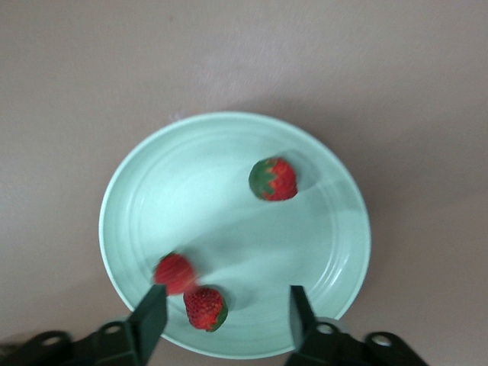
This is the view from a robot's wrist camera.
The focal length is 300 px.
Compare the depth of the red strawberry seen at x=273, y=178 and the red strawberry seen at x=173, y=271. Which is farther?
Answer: the red strawberry seen at x=173, y=271
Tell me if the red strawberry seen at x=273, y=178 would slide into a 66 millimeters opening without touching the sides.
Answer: yep
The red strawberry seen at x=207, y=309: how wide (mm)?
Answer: 31 millimeters
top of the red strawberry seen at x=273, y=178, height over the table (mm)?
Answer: 32 millimeters
